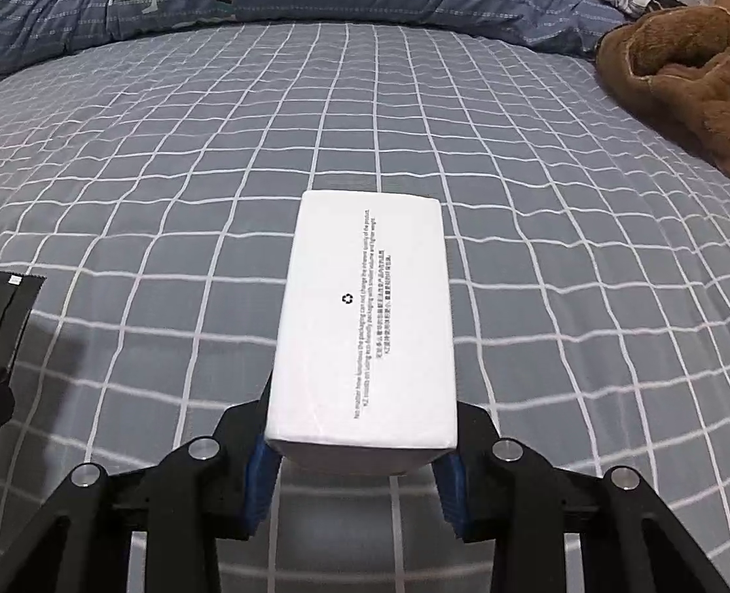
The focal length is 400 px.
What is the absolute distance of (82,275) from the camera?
0.215m

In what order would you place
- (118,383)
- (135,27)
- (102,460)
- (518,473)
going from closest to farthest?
(518,473) → (102,460) → (118,383) → (135,27)

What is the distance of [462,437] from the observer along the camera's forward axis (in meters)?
0.084

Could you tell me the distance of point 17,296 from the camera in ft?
0.464

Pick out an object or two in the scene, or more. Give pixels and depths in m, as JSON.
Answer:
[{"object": "white carton", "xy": [365, 320], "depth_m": 0.090}]

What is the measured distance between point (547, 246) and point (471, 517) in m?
0.226

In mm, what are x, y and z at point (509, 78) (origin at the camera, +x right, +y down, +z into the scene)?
(207, -306, 488)

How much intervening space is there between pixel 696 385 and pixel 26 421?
391mm

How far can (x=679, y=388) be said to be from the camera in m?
0.186

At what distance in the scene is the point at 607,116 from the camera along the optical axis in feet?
1.409

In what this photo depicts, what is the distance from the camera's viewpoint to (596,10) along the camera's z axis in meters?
0.570

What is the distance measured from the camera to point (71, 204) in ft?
0.848

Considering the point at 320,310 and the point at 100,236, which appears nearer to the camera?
the point at 320,310

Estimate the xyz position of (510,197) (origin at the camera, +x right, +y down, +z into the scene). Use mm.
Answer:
(110, -74, 285)

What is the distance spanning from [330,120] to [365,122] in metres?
0.033

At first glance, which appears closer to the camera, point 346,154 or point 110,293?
point 110,293

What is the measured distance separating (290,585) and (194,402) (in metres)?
0.094

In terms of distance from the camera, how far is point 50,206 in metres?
0.256
